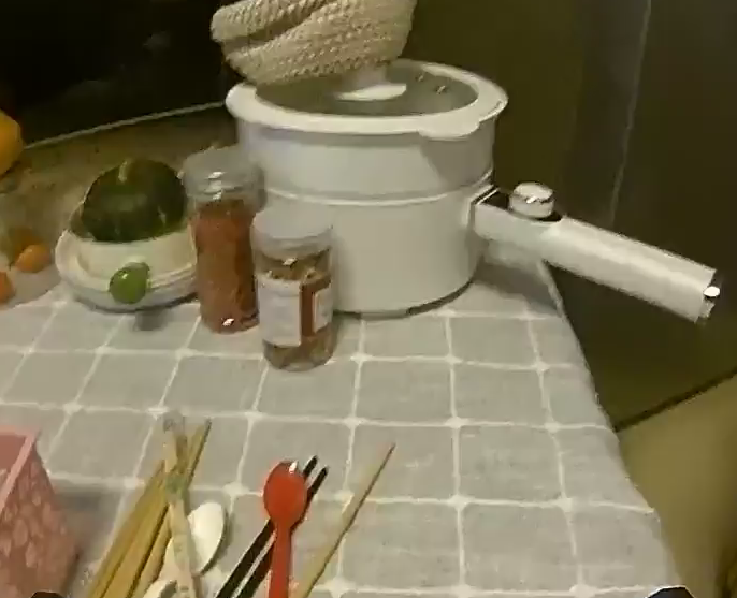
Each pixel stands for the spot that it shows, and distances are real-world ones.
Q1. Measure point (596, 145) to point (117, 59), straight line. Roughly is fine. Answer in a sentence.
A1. The distance from point (596, 145) to point (117, 59) is 493 mm.

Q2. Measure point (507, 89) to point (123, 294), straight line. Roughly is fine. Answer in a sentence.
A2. The distance from point (507, 89) to point (123, 294) is 478 mm.

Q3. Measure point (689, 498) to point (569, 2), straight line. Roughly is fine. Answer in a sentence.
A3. The distance from point (689, 498) to point (569, 2) is 636 mm.

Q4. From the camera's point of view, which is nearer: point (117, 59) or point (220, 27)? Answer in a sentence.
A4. For point (117, 59) versus point (220, 27), closer to the camera is point (220, 27).

